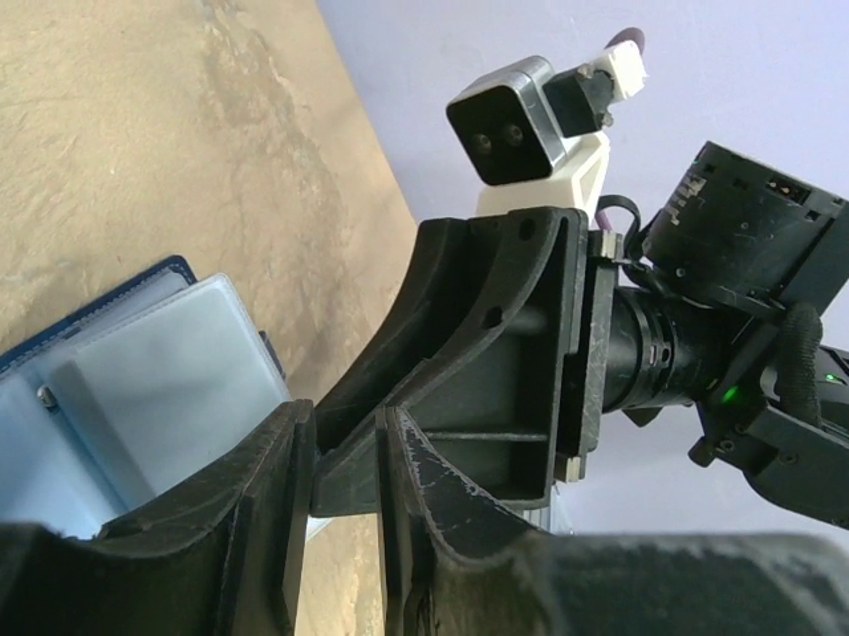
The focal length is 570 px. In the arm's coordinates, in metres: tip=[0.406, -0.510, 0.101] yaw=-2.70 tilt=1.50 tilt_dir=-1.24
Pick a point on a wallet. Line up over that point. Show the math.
Wallet: at (113, 404)
Spot straight below the gripper: (134, 473)
Error right in the picture: about -0.026 m
Error up in the picture: about 0.008 m
Picture right, in the arm's axes = (cos(yaw), sin(yaw)) = (cos(-2.70), sin(-2.70)) = (-0.904, -0.427)
Picture up, in the arm's axes = (-sin(yaw), cos(yaw)) = (0.427, -0.904)
Move = error right * picture right + error up * picture up = -0.026 * (-0.904, -0.427) + 0.008 * (0.427, -0.904) = (0.027, 0.004) m
Goal = tip + move = (0.406, -0.510) + (0.027, 0.004) = (0.433, -0.506) m
Length of the move = sqrt(0.027^2 + 0.004^2) = 0.027 m
Lined up before the move (within 0.02 m)? 0.027 >= 0.02, so no
